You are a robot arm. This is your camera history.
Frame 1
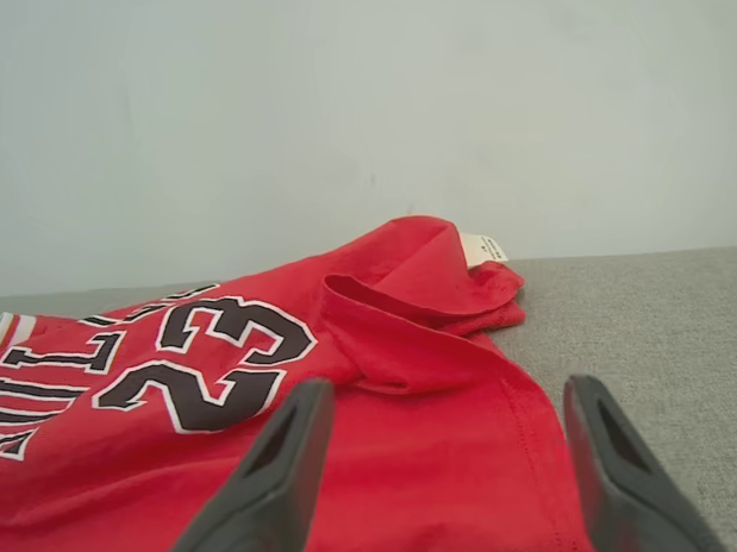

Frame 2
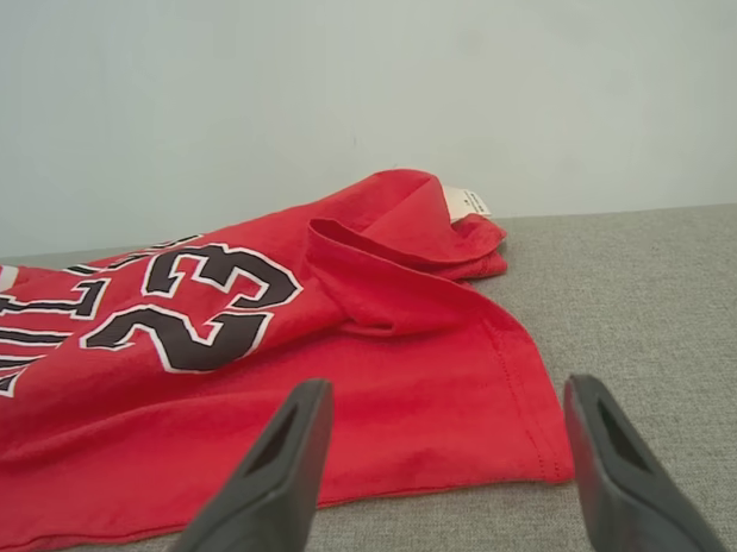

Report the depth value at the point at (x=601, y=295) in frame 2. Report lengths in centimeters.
29.1 cm
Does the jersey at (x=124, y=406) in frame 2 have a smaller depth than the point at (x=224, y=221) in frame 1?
yep
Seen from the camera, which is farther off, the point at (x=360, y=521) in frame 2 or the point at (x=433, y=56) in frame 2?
the point at (x=433, y=56) in frame 2
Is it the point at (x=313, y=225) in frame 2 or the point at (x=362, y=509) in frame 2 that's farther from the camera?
the point at (x=313, y=225) in frame 2
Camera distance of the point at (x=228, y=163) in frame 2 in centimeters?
62.9 cm
